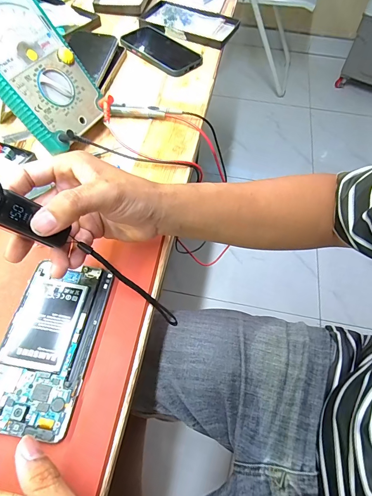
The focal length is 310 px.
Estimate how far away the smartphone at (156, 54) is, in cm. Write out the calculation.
Edge pixels: (128, 32), (192, 70)
Actual span parallel to the image plane ≈ 13.1 cm
Span in pixels = √((192 − 128)² + (70 − 32)²) = 74 px
Depth = focal length × actual span ÷ span in pixels = 310 × 13.1 ÷ 74 = 54.9 cm
